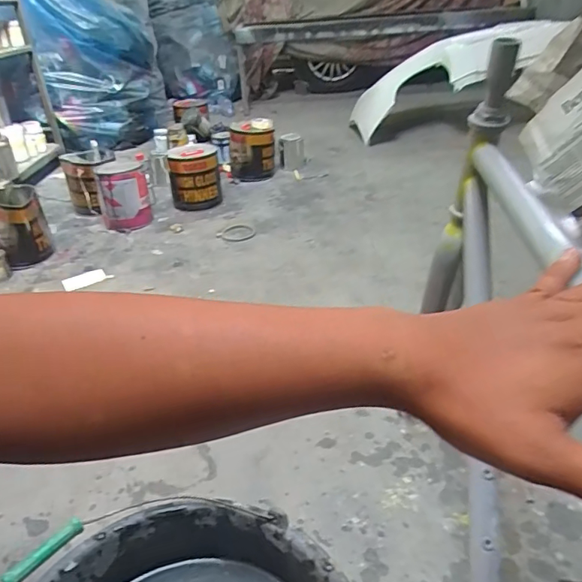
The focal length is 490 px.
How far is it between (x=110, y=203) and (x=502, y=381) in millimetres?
1549

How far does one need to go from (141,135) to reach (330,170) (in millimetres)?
1117

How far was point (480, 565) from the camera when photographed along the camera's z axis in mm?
497

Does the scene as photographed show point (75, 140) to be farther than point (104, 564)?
Yes

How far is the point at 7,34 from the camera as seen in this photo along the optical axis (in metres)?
1.99

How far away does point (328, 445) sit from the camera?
0.83 m

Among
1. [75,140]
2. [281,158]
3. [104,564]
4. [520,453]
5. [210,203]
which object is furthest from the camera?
[75,140]

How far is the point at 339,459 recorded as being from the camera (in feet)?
2.67

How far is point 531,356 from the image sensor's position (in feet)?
0.77

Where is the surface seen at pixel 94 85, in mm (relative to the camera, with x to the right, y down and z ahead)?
(-944, -984, 2274)

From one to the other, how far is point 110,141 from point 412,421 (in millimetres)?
2150

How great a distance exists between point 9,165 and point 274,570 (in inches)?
74.28

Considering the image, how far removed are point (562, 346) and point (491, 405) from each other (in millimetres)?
46

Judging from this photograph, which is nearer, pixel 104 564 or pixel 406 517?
pixel 104 564

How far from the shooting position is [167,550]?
507mm

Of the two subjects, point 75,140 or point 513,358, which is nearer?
point 513,358

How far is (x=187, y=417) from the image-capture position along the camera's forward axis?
0.806ft

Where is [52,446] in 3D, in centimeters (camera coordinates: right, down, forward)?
(-12.0, 7.8, 24.5)

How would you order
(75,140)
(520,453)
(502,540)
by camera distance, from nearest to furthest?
(520,453) < (502,540) < (75,140)

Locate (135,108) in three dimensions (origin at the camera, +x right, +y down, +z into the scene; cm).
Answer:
(-77.4, -90.8, 237.1)

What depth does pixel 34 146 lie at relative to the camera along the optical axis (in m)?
2.19

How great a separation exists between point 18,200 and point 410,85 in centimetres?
172.3

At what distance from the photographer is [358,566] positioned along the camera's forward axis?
26.00 inches
